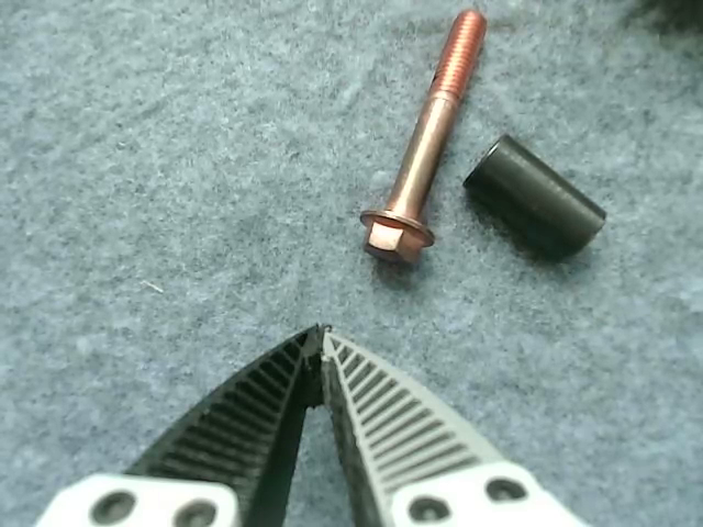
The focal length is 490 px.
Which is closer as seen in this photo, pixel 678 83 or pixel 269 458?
pixel 269 458

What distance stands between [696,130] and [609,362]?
0.238ft

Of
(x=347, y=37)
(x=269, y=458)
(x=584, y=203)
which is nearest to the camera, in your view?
(x=269, y=458)

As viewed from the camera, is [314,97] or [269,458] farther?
[314,97]

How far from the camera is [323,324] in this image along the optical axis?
13.9 cm

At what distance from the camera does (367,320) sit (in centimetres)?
13.9

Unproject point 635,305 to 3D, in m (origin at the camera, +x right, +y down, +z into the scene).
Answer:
(0.079, 0.012, 0.139)

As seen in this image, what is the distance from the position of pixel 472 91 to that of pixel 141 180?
10.0cm

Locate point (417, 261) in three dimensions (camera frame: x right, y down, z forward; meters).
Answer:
(0.019, 0.000, 0.141)

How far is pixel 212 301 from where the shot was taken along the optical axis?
14.0 cm

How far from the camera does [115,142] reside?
14.5cm

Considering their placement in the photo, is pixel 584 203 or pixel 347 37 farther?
pixel 347 37

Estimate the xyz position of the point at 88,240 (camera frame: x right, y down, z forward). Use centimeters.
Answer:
(-7.5, -0.6, 14.2)

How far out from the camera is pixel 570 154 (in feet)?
0.47

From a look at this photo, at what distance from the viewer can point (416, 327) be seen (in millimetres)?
139

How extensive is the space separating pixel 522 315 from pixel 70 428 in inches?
5.07

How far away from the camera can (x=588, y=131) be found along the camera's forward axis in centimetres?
14.4

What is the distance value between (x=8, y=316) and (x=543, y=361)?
150 millimetres

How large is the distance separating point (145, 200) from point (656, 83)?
0.15 meters

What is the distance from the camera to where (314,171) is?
14.3cm

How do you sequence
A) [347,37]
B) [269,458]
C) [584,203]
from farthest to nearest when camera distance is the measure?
[347,37], [584,203], [269,458]

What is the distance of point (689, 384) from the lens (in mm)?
136

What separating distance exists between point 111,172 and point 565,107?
0.437ft
